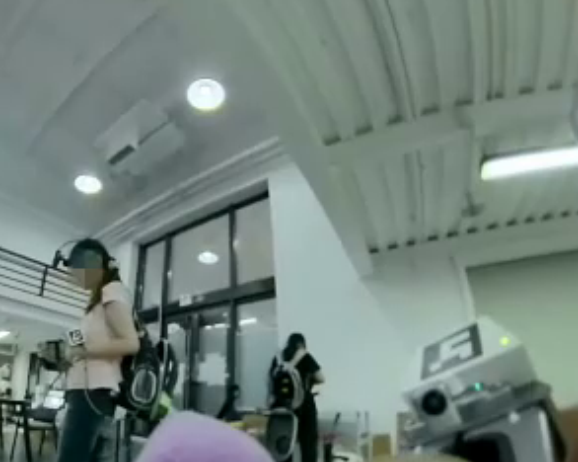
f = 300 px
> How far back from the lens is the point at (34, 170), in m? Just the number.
4.61
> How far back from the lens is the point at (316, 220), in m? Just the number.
4.31
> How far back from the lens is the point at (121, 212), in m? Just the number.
5.78
